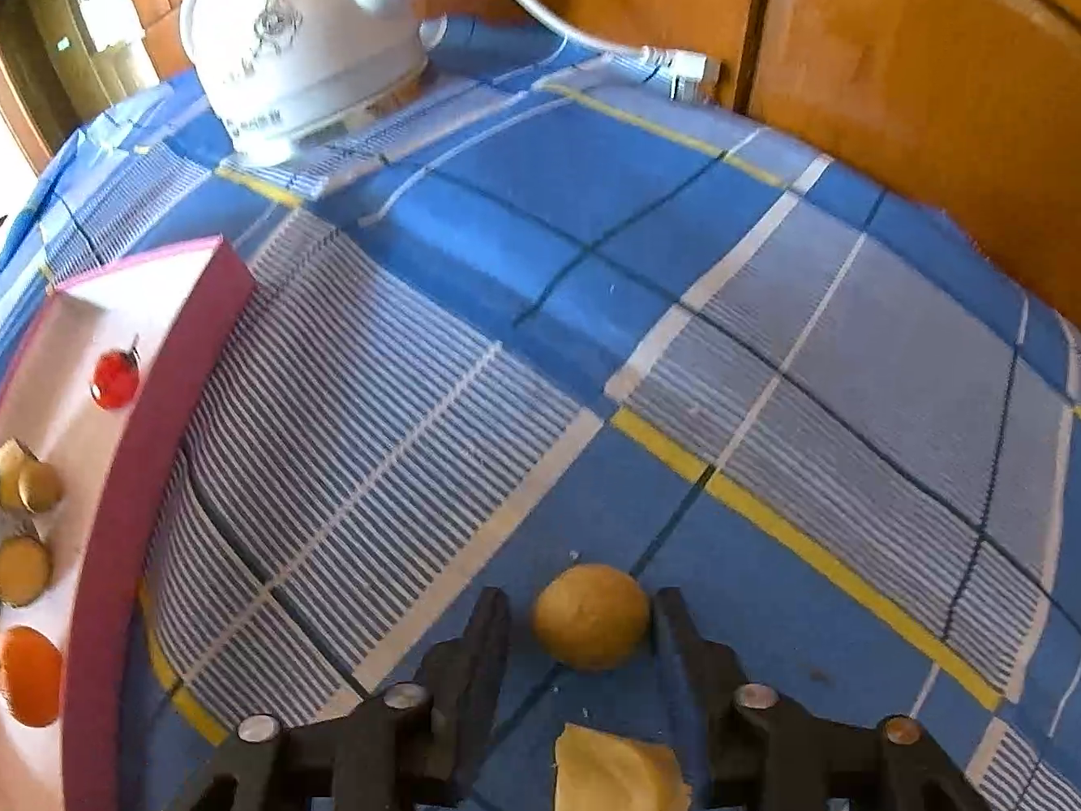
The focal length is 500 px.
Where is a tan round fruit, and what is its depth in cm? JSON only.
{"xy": [591, 617], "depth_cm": 10.7}
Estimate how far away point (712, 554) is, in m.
0.132
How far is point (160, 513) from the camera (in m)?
0.127
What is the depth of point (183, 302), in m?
0.129
